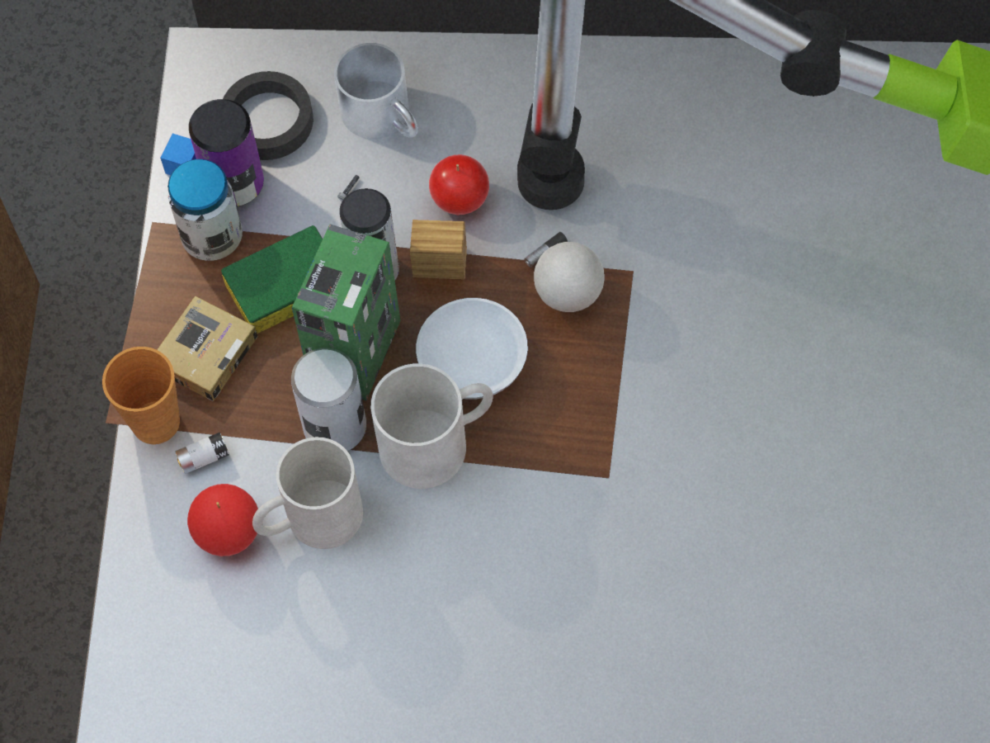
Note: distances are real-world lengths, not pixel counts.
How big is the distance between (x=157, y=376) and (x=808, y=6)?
946 millimetres

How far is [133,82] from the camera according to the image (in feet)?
10.639

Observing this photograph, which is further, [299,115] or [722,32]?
[722,32]

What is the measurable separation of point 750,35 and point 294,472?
0.625 meters

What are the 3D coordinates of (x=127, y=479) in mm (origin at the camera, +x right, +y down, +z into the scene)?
(-380, 111, 2239)

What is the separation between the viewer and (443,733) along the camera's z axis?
6.926 ft

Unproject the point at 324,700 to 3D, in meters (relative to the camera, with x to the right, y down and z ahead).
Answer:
(-0.168, 0.324, 2.129)

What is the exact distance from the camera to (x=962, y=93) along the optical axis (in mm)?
2069

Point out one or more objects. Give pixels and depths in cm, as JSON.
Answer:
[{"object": "mug", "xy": [373, 92], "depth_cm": 243.5}, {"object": "can", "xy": [228, 145], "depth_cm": 227.2}]

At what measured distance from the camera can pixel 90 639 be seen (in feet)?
7.100

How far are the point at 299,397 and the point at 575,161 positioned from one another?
43.3 centimetres

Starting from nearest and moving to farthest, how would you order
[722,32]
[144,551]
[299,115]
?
1. [144,551]
2. [299,115]
3. [722,32]

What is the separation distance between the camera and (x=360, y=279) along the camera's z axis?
84.19 inches

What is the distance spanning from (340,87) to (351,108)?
1.08 inches

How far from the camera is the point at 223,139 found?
2274mm

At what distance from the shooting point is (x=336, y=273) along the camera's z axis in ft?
7.028

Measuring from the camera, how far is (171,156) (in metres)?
2.371

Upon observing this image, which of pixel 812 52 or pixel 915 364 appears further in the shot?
pixel 915 364
